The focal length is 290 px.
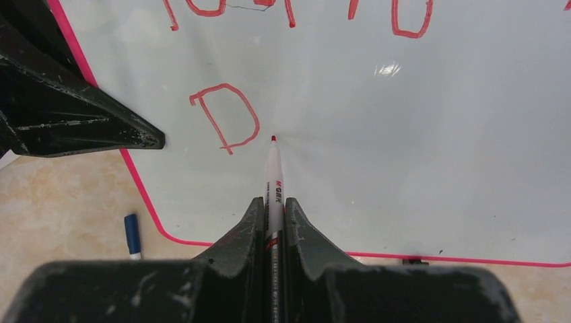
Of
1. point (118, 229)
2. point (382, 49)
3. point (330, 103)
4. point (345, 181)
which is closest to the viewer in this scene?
point (382, 49)

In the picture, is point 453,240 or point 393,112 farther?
point 453,240

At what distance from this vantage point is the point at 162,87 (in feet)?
0.572

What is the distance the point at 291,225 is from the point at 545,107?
17.4cm

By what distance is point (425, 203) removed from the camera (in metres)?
0.233

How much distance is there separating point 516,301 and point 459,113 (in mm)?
265

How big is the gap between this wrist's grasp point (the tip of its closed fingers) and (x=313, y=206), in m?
0.100

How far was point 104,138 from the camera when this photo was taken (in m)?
0.192

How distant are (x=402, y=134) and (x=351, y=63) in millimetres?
62

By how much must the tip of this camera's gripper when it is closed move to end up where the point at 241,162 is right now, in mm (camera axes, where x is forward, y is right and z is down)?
(64, -28, -21)

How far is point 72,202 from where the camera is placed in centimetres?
32.2

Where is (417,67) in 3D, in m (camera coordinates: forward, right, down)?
(0.157, 0.071, -0.052)

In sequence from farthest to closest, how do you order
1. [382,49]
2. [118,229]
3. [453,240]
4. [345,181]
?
[118,229] > [453,240] > [345,181] > [382,49]

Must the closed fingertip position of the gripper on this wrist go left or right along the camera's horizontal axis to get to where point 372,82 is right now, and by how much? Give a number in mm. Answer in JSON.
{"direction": "right", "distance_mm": 53}

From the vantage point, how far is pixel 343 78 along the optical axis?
0.164 metres

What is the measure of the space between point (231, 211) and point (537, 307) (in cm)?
33.9

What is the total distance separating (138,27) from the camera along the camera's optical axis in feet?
0.493

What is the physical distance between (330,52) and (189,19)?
0.074 m

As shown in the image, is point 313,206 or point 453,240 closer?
point 313,206

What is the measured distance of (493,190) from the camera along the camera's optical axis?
21.9cm

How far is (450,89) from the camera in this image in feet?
0.538

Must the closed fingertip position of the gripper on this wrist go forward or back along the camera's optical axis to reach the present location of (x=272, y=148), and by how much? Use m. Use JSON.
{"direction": "forward", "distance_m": 0.042}

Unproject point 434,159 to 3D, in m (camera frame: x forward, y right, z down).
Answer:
(0.200, 0.103, -0.003)

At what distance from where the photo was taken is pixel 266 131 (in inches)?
7.59

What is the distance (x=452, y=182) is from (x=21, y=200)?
0.435 metres

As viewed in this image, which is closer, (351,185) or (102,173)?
(351,185)

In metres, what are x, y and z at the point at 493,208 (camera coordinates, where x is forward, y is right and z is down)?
(0.233, 0.167, 0.036)
